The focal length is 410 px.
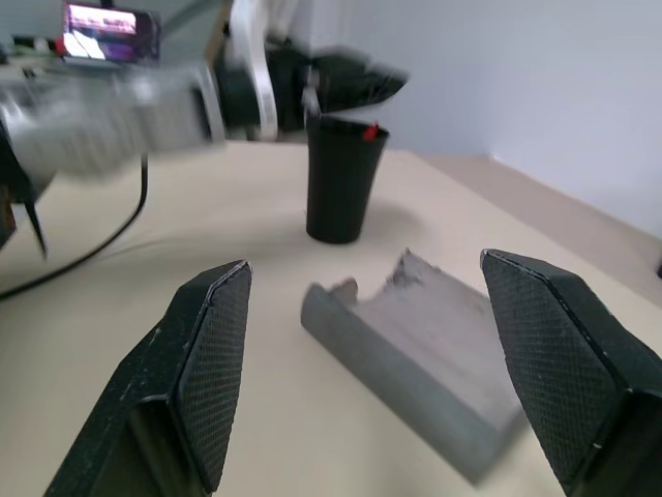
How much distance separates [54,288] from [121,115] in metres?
0.135

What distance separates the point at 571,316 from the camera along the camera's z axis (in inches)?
2.66

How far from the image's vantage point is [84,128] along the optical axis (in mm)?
263

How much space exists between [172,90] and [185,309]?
0.805 ft

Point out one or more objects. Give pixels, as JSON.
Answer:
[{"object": "cup", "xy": [339, 176]}]

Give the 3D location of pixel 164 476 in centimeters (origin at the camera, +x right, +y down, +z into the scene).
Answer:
(-2.5, 3.5, 6.1)

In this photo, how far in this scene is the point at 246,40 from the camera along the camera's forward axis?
0.276 meters

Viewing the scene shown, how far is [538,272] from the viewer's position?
0.257 feet

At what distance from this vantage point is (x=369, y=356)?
25.5 cm

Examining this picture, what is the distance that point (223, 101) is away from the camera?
28.8cm

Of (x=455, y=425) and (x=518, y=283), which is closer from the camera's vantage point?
(x=518, y=283)

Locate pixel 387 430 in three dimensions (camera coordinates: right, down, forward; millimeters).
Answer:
(33, 100, 223)

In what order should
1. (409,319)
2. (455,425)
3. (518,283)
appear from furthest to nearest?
(409,319)
(455,425)
(518,283)

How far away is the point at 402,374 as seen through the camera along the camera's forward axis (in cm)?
24.4

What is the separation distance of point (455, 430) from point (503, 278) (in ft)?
0.519

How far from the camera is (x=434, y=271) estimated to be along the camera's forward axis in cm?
38.0

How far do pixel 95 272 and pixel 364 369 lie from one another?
220mm

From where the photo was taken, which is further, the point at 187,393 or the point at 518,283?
the point at 518,283
